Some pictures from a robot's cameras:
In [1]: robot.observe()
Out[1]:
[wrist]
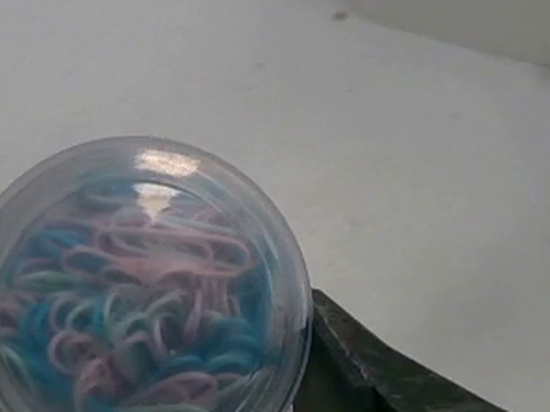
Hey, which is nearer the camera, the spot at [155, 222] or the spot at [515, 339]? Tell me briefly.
I'd say the spot at [155, 222].
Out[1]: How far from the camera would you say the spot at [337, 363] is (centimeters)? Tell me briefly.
Roughly 10.7 cm from the viewpoint.
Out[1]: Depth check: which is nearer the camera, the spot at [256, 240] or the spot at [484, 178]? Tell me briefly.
The spot at [256, 240] is the nearer one.
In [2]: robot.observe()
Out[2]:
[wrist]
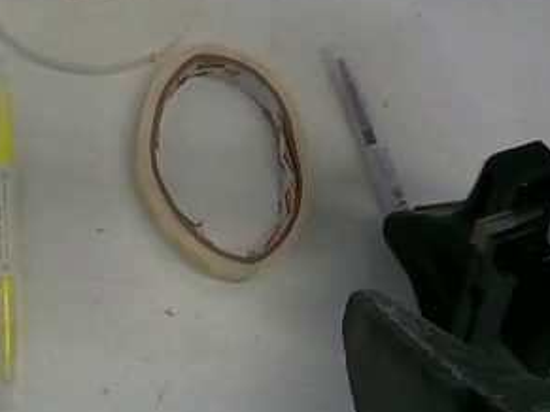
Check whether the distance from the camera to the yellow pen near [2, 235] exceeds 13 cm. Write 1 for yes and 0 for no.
1
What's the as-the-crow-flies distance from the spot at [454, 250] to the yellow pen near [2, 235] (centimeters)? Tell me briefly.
My estimate is 18.1 cm.
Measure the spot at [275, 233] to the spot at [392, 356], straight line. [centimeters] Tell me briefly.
About 21.8 cm, straight-line.
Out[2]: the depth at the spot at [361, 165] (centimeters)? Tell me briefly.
The spot at [361, 165] sits about 36.0 cm away.
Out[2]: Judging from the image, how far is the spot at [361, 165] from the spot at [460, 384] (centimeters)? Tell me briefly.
approx 26.7 cm
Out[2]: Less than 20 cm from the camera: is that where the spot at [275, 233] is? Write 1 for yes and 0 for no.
0
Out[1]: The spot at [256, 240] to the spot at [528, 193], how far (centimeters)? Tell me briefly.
Estimated: 30.0 cm.
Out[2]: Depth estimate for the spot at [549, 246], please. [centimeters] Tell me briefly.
About 22.9 cm.
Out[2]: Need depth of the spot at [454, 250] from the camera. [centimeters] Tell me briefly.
27.8 cm from the camera.
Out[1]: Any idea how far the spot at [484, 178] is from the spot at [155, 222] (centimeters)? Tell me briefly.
approx 29.9 cm
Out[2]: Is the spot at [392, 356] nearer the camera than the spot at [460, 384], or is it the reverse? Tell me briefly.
The closer one is the spot at [460, 384].
